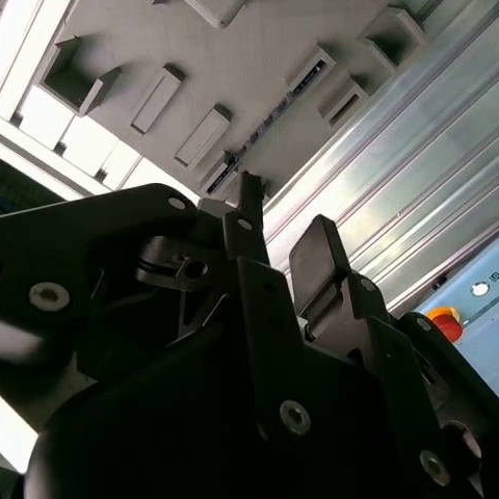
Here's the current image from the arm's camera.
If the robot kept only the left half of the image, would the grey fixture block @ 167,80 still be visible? yes
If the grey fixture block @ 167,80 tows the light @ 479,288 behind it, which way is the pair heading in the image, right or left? left
